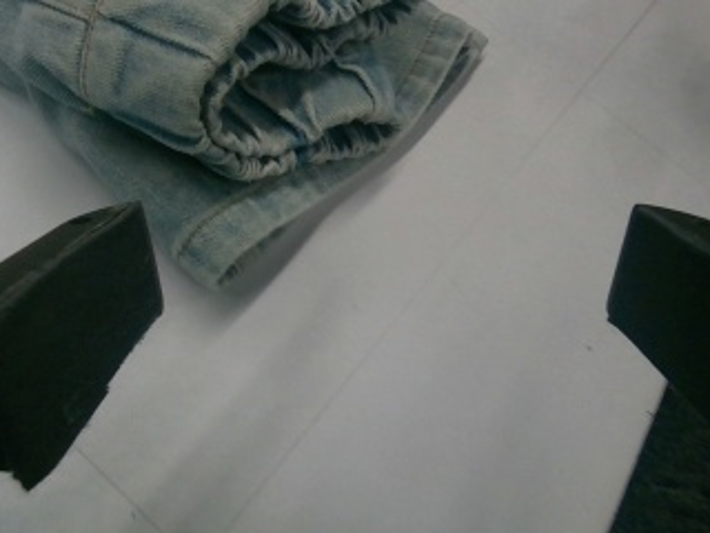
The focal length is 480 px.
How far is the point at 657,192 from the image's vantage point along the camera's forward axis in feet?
0.86

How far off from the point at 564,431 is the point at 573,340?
0.130ft

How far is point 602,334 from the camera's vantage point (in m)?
0.21

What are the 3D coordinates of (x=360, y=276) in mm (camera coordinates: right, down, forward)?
(2, 4, 194)

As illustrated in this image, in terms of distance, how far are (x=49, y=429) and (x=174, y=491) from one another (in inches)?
3.74

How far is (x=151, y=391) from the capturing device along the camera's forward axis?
156 mm

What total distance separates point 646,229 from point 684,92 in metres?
0.30

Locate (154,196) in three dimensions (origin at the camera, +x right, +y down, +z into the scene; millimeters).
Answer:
(-67, -23, 158)

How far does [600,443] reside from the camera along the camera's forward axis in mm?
189

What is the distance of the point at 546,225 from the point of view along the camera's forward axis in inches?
9.10

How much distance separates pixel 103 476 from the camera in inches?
5.60

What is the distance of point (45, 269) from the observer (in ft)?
0.21

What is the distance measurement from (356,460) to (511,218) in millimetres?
132

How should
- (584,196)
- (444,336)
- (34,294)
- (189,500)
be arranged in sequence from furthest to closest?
(584,196) → (444,336) → (189,500) → (34,294)

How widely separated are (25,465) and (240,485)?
0.10 m

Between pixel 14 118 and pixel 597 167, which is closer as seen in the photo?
pixel 14 118

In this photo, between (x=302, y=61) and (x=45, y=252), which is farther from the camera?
(x=302, y=61)

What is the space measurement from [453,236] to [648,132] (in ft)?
0.53

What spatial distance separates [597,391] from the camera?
199 mm

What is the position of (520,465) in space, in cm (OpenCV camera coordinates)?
(6.1, 7.3, 17.7)

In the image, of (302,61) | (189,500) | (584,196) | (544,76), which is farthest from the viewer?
(544,76)

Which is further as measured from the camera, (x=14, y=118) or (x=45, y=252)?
(x=14, y=118)

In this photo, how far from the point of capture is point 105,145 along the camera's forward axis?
0.16 meters
